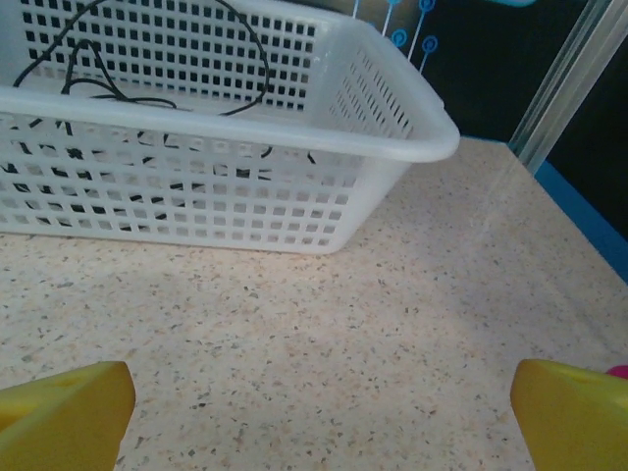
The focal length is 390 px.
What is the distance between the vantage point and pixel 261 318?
213mm

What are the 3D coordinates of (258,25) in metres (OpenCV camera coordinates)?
(-0.052, -0.195, 0.347)

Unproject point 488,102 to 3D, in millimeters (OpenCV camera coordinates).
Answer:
(217, -172, 478)

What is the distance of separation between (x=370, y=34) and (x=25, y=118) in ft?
0.87

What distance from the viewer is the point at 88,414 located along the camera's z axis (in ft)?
0.26

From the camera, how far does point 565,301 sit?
0.27 meters

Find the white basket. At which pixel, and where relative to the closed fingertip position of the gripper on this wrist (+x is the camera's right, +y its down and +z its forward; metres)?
(196, 118), offset (-0.048, -0.082, 0.056)

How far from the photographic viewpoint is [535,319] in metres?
0.25

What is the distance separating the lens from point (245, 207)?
8.42 inches

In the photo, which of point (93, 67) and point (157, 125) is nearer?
point (157, 125)

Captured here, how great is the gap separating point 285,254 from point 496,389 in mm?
146

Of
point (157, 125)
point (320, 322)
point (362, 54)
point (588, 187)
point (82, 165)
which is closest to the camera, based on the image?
point (157, 125)

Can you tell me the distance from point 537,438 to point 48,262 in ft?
0.79

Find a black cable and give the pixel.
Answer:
(266, 69)

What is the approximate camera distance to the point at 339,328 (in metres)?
0.22

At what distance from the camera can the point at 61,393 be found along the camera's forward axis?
0.07m

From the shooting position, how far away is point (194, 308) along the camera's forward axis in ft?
0.69

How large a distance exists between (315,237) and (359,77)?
0.16 metres

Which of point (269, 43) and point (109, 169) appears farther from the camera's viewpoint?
point (269, 43)
